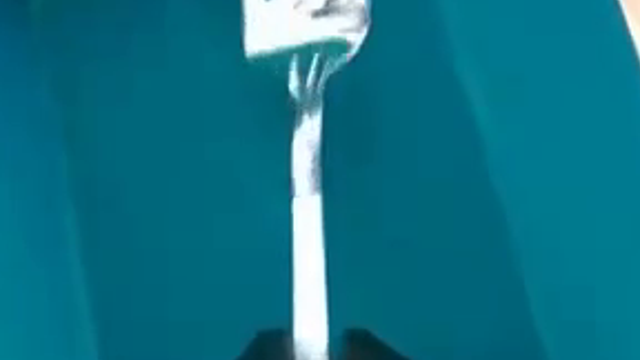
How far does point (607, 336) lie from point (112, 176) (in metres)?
0.123

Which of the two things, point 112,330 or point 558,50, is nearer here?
point 558,50

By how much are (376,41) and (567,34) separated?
0.058 m

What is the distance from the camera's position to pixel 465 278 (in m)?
0.178

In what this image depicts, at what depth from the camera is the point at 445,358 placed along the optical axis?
0.174 m

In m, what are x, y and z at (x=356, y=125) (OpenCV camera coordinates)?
(0.009, -0.013, 0.189)

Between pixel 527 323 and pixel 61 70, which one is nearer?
pixel 527 323

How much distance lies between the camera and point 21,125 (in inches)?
6.79

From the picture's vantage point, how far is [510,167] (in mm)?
181

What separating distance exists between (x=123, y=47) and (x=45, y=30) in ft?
0.074

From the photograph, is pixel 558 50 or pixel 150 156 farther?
pixel 150 156

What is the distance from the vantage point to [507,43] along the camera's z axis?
177 millimetres

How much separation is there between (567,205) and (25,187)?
0.121 metres

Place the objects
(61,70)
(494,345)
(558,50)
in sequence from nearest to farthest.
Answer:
(558,50) < (494,345) < (61,70)

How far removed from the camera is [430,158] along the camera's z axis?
0.186m

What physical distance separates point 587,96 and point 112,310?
119 millimetres

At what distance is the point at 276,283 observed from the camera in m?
0.180

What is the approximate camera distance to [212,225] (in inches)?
7.25

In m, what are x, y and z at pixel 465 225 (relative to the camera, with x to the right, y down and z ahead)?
(0.035, 0.011, 0.181)

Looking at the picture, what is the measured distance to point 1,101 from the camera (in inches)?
6.50

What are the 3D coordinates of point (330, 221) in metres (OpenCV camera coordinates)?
(0.002, 0.010, 0.183)

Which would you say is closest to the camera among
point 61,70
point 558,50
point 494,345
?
point 558,50

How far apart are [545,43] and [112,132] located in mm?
107
